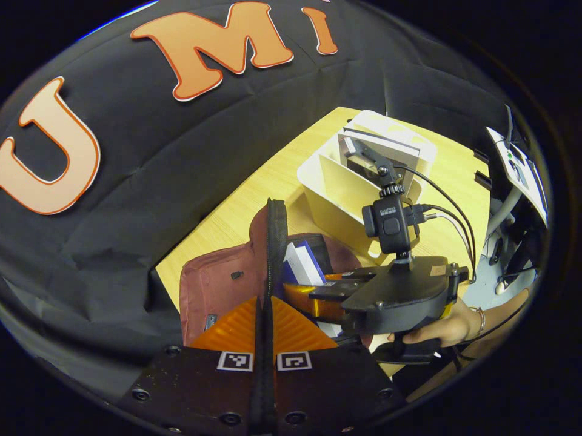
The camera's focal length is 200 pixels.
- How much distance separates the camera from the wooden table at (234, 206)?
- 63.0 cm
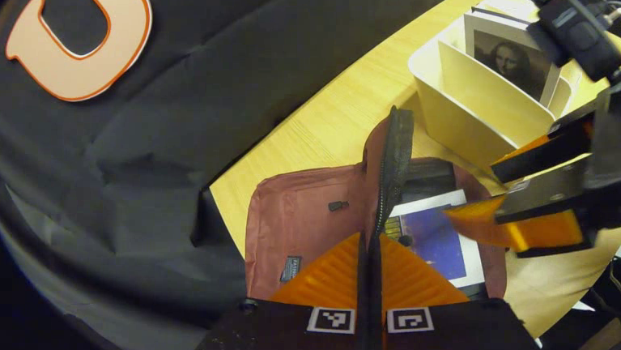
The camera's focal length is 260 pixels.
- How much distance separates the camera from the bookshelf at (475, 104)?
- 37.7 cm
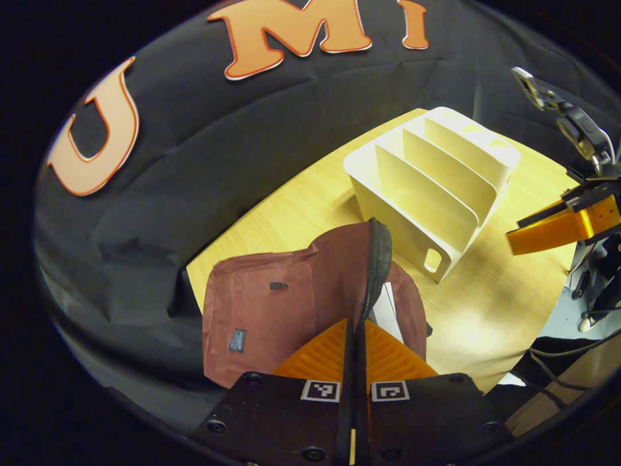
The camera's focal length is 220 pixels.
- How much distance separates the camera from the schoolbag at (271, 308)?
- 34.6 cm
